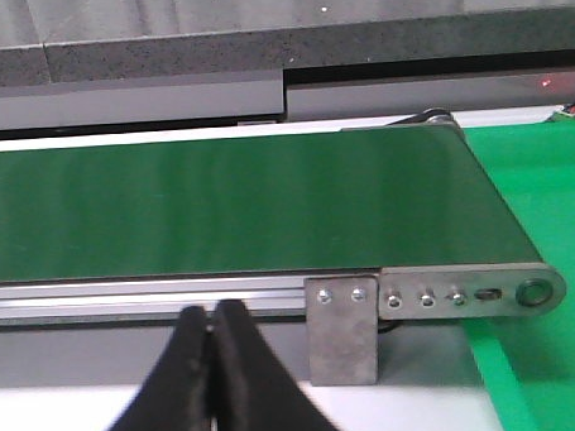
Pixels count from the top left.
Prompt: Give the two-axis move, ignoring depth, that centers the gripper on the green tray at (x=546, y=365). Roughly is fine. Spell it out.
Response: right seven inches / down five inches

Prompt: Determine the axial distance between the fingertips and the green tray at (x=546, y=365). Roughly is fine. Spell it out.
Response: seven inches

